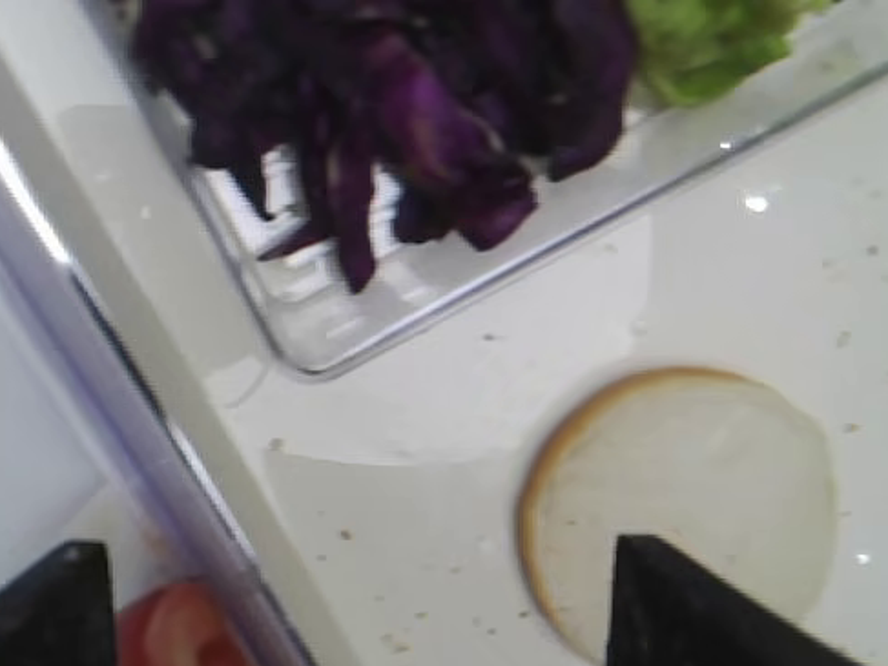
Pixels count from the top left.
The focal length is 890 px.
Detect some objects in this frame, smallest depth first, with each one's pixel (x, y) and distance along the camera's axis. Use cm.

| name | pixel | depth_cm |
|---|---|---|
| purple cabbage | [453, 99] | 20.0 |
| green lettuce | [693, 52] | 20.6 |
| white round slice | [722, 468] | 25.1 |

